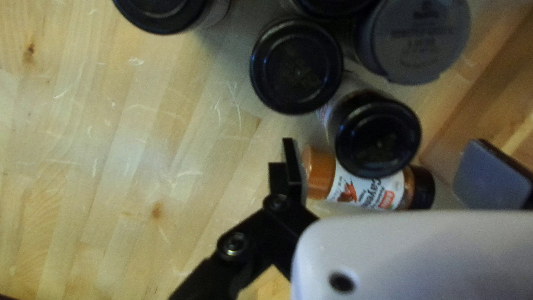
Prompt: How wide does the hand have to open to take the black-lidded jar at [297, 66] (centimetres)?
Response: It measures about 4.3 centimetres.

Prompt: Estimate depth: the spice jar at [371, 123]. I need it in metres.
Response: Estimated at 0.145 metres.

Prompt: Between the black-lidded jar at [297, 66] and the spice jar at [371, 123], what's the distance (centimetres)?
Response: Around 4.7 centimetres.

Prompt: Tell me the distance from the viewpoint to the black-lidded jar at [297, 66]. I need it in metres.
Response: Its depth is about 0.133 metres.

